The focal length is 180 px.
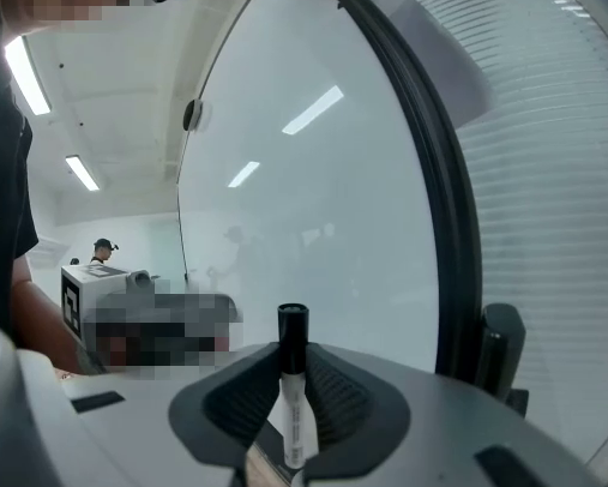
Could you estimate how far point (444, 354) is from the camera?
0.253 feet

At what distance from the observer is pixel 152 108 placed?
168.1 centimetres

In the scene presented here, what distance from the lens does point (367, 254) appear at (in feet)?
0.391

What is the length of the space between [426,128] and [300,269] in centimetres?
14.5

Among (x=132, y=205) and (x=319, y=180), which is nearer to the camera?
(x=319, y=180)

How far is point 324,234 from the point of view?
147 mm

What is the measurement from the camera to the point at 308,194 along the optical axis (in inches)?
6.09

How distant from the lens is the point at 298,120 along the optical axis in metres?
0.153

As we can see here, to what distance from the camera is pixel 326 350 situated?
9.2 centimetres

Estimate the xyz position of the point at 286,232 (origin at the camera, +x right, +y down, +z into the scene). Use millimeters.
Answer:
(-19, -12, 186)

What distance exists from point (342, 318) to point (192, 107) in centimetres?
64.4

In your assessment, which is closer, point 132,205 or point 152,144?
point 152,144

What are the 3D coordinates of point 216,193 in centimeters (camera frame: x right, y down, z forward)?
(-18.3, -10.7, 35.1)

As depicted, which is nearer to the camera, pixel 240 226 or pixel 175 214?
pixel 240 226

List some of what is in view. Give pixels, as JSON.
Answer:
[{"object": "black-capped whiteboard marker", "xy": [295, 418]}]

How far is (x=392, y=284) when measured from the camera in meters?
0.107

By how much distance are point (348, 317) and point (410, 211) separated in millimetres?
90

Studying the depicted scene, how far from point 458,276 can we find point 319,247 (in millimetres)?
102
